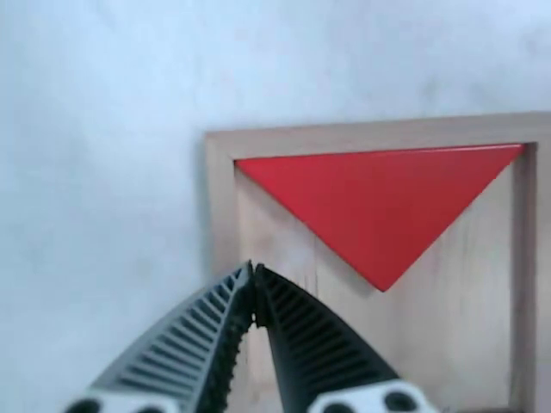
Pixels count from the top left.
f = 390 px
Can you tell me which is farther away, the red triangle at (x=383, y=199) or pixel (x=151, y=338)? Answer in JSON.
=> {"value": "red triangle at (x=383, y=199)"}
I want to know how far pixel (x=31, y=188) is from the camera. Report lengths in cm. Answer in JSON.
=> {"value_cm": 13.7}
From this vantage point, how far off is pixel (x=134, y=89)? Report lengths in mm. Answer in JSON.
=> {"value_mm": 132}
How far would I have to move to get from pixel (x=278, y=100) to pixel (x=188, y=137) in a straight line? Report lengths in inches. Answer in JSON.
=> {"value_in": 1.3}
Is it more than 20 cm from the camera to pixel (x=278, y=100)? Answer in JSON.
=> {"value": false}
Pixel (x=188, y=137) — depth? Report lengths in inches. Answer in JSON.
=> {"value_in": 5.3}
